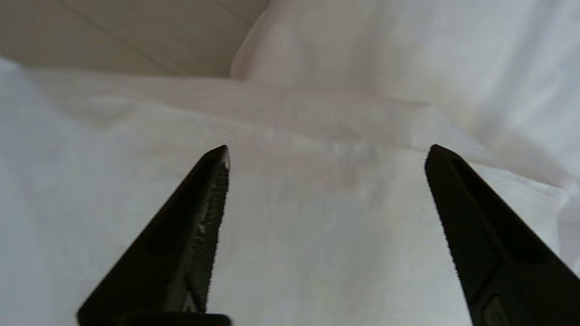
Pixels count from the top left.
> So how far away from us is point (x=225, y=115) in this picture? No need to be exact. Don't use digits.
Seven inches
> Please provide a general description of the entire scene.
Pale, creased fabric covers most of the view, with its folds and edges spread loosely across the scene. A plain greyish-brown surface with faint lines is visible in the upper left corner. Two dark gripper fingers extend into the view from the lower left and lower right.
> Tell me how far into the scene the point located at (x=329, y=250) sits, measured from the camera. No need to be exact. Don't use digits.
Six inches
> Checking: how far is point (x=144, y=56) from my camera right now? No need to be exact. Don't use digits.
Twenty-nine inches
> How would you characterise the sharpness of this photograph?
Soft and somewhat blurry.
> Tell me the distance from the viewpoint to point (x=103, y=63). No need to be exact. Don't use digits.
Twenty-nine inches
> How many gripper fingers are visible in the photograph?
Two gripper fingers are visible.
